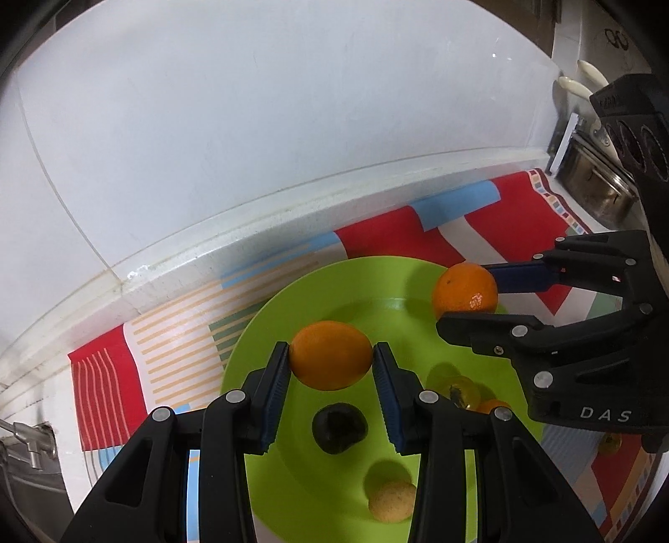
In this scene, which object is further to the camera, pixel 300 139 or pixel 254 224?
pixel 254 224

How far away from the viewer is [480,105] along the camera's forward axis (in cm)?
19.8

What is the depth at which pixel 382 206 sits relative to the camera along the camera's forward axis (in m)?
0.227

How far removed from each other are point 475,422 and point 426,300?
0.126 metres

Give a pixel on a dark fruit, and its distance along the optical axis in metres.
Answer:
(339,428), 0.118 metres

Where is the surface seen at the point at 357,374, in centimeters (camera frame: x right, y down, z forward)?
(1.1, 3.8, 10.2)

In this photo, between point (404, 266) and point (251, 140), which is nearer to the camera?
point (251, 140)

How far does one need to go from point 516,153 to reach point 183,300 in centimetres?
47.9

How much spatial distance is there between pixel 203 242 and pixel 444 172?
0.798 ft

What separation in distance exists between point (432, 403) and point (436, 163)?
0.247 metres

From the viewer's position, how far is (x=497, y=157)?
0.272 m

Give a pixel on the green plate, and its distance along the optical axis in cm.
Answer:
(259, 334), 16.0 cm

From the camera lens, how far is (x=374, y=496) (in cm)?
10.0

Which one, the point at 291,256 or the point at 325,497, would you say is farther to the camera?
the point at 291,256

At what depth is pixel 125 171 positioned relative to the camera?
10.8 cm

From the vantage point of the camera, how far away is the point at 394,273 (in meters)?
0.190

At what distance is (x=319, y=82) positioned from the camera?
13.1cm

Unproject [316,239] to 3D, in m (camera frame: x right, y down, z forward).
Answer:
(-0.013, -0.037, 0.212)

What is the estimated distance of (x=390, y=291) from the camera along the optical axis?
18.5 cm
